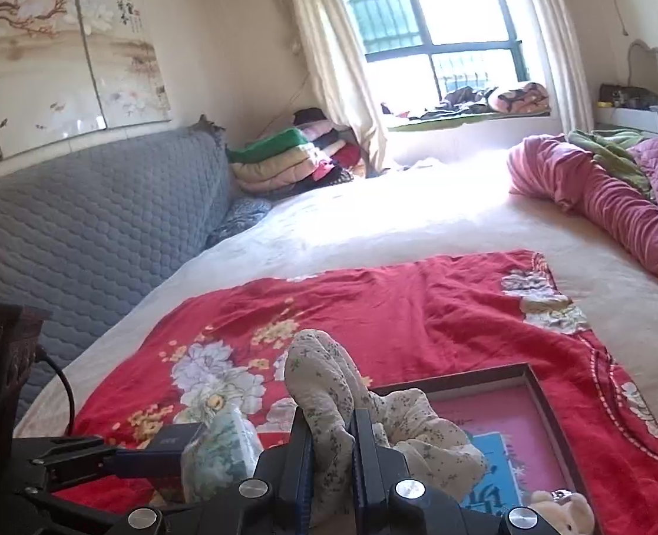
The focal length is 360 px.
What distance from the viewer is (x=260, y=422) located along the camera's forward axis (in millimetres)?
432

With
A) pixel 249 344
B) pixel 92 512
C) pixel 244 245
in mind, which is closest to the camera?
pixel 92 512

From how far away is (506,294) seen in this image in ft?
1.79

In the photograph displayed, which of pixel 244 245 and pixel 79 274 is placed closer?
pixel 79 274

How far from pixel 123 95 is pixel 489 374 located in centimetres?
191.9

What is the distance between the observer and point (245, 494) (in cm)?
6.8

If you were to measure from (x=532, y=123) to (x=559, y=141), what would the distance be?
6.484 feet

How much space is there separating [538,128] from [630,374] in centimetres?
284.4

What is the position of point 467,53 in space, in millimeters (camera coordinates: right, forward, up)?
(1328, 2986, 2186)

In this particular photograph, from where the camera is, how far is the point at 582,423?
0.923 ft

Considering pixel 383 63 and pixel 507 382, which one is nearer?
pixel 507 382

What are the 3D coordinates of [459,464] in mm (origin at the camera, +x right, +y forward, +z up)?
(45, 107, -67)

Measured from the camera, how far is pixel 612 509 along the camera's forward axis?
0.610 feet

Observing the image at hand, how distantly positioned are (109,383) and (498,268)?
0.79 meters

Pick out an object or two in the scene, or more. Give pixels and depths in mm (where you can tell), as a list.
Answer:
- gray padded headboard (48, 250): 813 mm
- bunched flowered cloth (343, 421)

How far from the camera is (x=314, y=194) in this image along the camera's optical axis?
1806 mm

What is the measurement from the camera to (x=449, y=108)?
292.0cm

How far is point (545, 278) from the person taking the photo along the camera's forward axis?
1.863 ft
